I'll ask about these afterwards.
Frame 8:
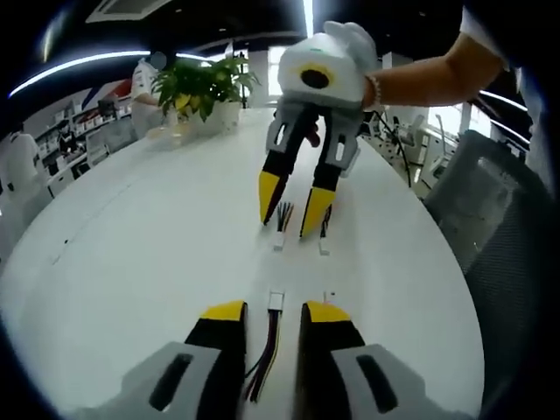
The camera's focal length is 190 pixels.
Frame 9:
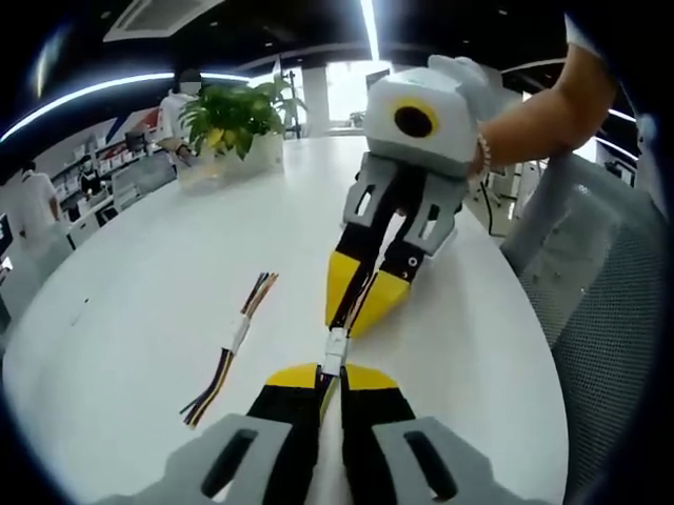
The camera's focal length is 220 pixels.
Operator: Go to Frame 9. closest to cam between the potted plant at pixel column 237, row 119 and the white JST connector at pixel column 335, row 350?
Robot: The white JST connector
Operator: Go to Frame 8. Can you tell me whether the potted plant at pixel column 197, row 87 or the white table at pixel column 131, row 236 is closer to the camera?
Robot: The white table
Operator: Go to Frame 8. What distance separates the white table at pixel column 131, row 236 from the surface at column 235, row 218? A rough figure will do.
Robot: 142 mm
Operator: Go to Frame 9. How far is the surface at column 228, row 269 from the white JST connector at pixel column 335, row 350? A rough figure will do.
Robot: 165 mm
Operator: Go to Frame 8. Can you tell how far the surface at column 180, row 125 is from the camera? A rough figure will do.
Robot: 505 mm
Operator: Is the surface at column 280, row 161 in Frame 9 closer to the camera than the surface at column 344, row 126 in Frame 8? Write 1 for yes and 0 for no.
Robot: 0
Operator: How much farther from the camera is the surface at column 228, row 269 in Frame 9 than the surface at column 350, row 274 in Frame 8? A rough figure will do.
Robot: 85 mm
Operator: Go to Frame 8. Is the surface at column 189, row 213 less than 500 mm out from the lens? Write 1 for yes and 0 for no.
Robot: 1
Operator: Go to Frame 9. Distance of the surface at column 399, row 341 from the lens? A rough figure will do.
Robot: 150 mm
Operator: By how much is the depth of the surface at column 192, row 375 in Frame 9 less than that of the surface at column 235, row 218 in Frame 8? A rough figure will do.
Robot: 83 mm
